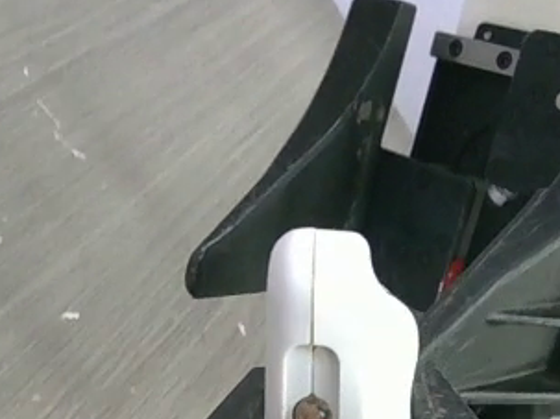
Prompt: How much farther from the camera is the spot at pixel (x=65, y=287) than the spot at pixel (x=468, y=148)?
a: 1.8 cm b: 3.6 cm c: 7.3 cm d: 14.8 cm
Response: d: 14.8 cm

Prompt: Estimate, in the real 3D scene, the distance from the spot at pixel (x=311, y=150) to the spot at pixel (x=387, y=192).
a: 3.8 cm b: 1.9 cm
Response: a: 3.8 cm

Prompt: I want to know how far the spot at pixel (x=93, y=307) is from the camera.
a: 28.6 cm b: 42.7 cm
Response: b: 42.7 cm

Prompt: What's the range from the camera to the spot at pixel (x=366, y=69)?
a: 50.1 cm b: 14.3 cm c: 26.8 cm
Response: c: 26.8 cm

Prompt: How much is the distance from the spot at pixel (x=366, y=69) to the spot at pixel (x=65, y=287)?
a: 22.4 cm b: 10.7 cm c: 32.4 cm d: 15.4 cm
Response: a: 22.4 cm

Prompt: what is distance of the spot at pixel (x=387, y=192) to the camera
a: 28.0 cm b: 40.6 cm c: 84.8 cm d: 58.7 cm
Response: a: 28.0 cm

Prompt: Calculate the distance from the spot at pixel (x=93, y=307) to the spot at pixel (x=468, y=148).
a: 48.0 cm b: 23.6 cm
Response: b: 23.6 cm

